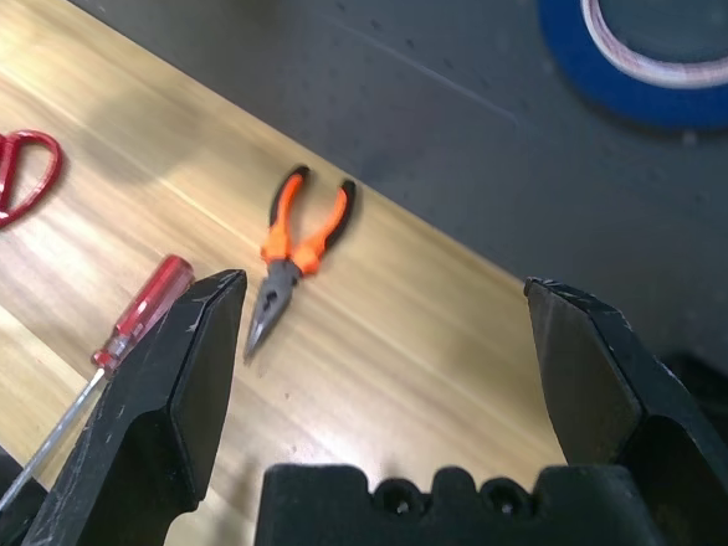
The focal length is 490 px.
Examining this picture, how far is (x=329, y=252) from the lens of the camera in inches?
14.31

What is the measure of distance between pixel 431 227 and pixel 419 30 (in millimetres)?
153

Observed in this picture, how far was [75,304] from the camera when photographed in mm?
320

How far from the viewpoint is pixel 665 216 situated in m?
0.260

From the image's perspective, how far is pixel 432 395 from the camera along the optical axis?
31.8 centimetres

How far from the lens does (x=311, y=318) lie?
1.100 ft

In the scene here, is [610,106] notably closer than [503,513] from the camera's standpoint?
No

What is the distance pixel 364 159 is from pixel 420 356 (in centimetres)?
15.1

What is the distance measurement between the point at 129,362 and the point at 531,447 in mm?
281

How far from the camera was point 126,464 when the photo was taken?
7.2cm

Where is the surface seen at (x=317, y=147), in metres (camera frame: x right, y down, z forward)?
(-0.038, -0.101, 0.393)

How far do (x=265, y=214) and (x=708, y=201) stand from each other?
27.6 cm

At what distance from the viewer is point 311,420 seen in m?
0.301

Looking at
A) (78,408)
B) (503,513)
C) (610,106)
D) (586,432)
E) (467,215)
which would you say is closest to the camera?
(503,513)

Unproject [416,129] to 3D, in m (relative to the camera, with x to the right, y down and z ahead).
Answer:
(0.034, -0.093, 0.318)

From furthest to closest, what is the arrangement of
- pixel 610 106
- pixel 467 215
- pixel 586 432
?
pixel 467 215 > pixel 610 106 > pixel 586 432

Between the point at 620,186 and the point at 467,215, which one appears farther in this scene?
the point at 467,215

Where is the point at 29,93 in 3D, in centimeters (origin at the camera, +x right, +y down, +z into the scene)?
(-29.1, -15.6, 41.1)

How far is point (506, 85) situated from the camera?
0.259m

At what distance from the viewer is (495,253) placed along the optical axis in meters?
0.359

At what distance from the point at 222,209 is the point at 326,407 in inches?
6.73

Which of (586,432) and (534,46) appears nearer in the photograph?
(586,432)

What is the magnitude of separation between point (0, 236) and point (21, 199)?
3.5cm
